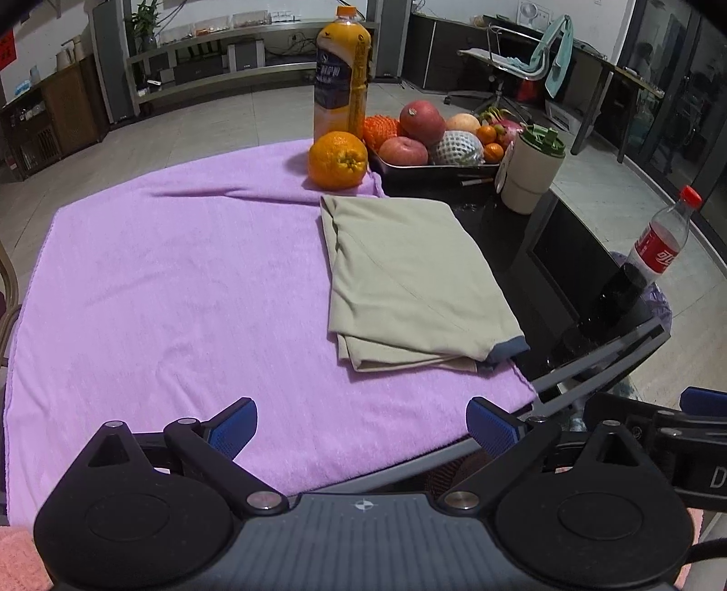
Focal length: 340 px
Input: What is the depth value of point (195,292) in m? Number only.
Output: 0.392
Input: Give me the depth of point (389,313). Report lengths in m. Number only.
Output: 0.369
Input: distance camera point (493,98)
Report lengths in m. Number only.
Output: 1.683
